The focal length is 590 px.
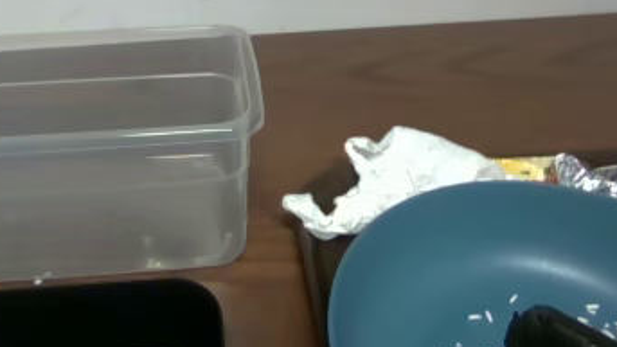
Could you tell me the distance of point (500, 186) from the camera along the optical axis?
0.323 meters

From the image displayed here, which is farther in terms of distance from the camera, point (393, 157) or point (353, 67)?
point (353, 67)

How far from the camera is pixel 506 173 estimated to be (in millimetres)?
379

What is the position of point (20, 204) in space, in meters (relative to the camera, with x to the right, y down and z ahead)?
(-0.149, 0.016, 0.288)

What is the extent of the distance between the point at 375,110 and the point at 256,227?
174mm

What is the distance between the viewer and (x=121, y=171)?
0.930 ft

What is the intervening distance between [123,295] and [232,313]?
2.58 inches

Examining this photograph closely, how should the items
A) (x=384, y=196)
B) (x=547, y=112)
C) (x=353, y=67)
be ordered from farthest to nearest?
(x=353, y=67) > (x=547, y=112) > (x=384, y=196)

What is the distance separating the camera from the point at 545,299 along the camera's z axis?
1.046ft

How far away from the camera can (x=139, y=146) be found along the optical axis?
0.883 feet

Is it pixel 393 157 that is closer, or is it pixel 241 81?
pixel 241 81

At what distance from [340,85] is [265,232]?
206 millimetres

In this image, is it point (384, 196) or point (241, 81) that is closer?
point (241, 81)

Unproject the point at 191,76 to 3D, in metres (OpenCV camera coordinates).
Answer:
(-0.080, -0.066, 0.389)

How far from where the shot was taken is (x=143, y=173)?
0.287 metres

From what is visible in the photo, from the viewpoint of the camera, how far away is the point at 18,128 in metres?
0.396

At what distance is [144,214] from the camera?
1.001 feet

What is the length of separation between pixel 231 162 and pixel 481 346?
0.148 m

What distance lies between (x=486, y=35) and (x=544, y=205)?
34.6cm

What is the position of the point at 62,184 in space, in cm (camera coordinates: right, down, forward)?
(-12.4, 0.6, 28.3)

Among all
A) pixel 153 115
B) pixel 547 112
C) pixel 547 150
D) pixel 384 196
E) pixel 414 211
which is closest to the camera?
pixel 414 211

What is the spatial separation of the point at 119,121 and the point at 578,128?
34.8 centimetres

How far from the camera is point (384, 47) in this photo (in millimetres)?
590
